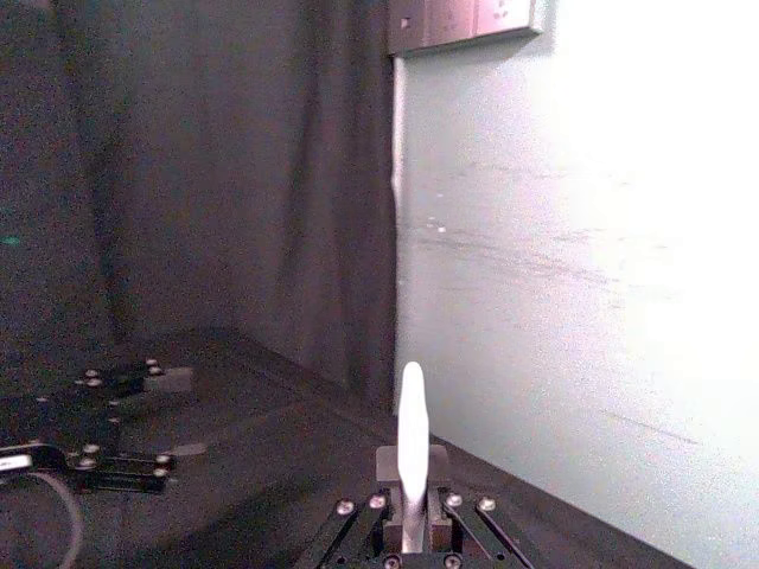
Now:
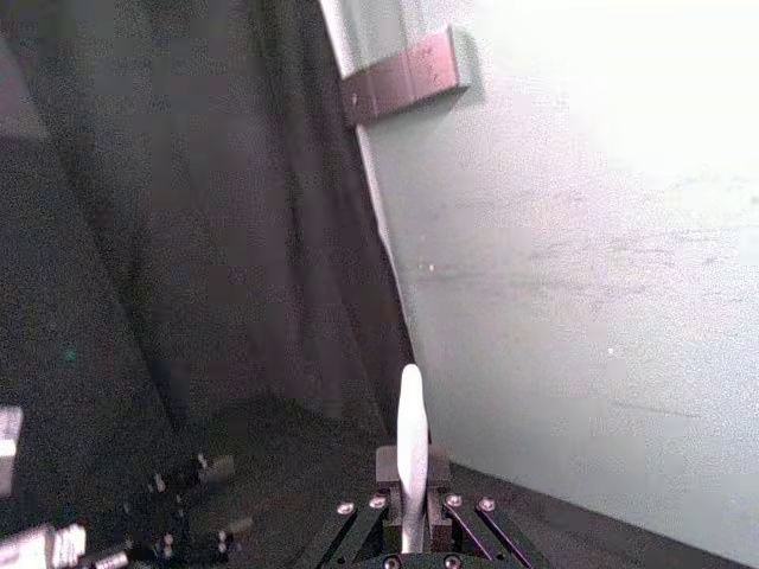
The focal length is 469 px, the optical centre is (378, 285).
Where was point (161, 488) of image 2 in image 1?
[94, 384]
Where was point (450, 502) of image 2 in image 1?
on the gripper
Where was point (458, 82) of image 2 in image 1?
[530, 25]
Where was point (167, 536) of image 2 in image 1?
[90, 446]
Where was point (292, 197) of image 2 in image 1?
[309, 115]
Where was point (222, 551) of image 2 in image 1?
[158, 478]
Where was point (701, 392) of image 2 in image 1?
[707, 418]
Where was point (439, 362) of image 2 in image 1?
[426, 334]
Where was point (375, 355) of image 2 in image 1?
[357, 311]
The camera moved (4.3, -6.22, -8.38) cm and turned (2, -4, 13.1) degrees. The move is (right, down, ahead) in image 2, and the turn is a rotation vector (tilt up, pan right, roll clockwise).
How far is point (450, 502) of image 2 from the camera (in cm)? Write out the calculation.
Same point in image 1: it moves with the camera, so can't triangulate
Estimated depth ≈ 13.8 cm
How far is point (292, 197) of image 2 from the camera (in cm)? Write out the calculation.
Same point in image 1: (309, 115)
Lens distortion: small
Without the rotation = (309, 115) rotated by (-2, 4, -13.1) degrees = (308, 151)
Parallax in y = 151 − 197 = -46 px
Pixels from centre = 151 − 285 = -134 px
Depth = (focal length × move down − pixels from centre × move ahead) / parallax = (469 × (-6.22) − (-134) × (-8.38)) / (-46) = (-2917.18 − 1122.92) / (-46) = -4040.1 / (-46) = 87.8 cm
